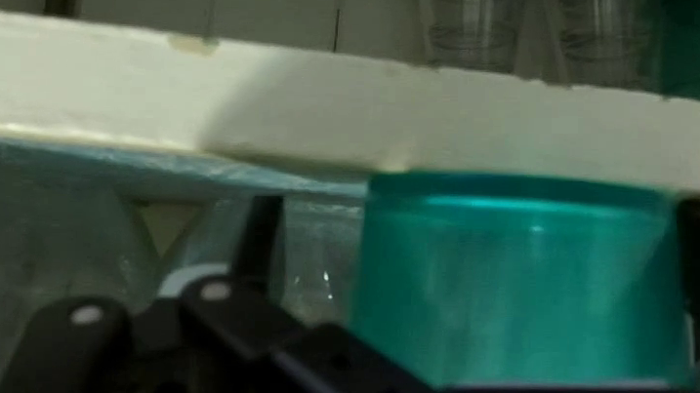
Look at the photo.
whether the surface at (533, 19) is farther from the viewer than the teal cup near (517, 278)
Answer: Yes.
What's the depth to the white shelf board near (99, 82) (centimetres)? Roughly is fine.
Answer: Depth: 13 centimetres.
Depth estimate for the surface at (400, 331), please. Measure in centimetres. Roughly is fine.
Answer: Its depth is about 15 centimetres.
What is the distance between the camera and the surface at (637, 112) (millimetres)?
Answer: About 151 millimetres.
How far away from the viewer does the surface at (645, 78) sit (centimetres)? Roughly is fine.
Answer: Approximately 46 centimetres.
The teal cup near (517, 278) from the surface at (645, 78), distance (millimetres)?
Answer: The distance is about 363 millimetres.
